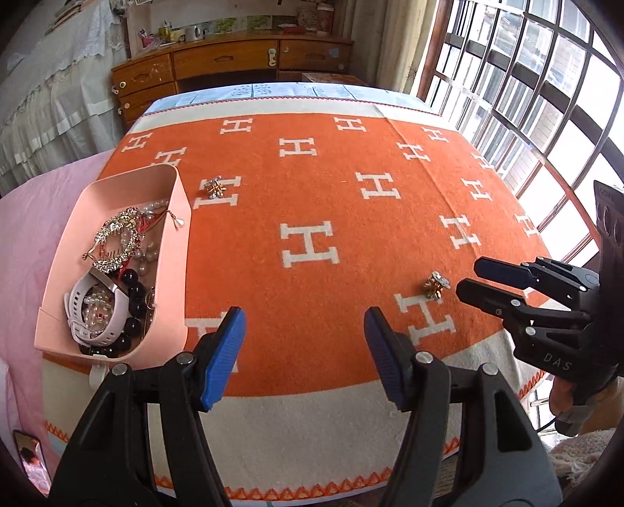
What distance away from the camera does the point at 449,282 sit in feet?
0.63

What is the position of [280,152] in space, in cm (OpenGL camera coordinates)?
(-3.2, 11.4, -28.1)

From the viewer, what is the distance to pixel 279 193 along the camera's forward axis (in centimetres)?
23.7

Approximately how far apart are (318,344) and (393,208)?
159 mm

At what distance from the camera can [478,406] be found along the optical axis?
0.05 meters

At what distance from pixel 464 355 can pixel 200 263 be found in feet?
0.77

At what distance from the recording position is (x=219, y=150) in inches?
10.96

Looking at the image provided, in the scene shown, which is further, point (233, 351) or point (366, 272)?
point (366, 272)

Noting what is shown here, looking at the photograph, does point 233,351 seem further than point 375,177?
No

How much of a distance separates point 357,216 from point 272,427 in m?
0.20

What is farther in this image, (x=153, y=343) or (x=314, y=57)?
(x=314, y=57)

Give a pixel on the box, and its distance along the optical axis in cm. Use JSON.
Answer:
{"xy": [171, 250], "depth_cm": 15.3}

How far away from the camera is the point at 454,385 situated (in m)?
0.06

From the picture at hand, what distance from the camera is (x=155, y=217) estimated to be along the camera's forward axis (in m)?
0.20

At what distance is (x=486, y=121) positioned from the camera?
532 mm

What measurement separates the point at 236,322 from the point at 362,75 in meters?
1.16

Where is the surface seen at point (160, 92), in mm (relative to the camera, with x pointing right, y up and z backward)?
(-719, 749, -836)

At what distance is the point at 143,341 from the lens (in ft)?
0.33
